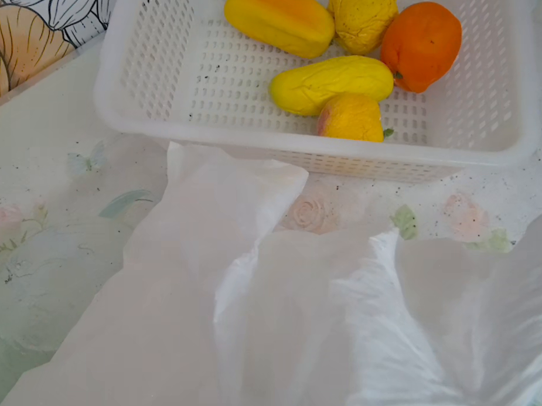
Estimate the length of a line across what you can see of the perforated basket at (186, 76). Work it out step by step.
True span ≈ 35.6 cm
Edges: (115, 10), (533, 60)
Apparent span = √((533 - 115)² + (60 - 10)²) = 421 px
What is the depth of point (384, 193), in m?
0.399
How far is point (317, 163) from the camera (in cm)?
36.8
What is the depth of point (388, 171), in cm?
36.3
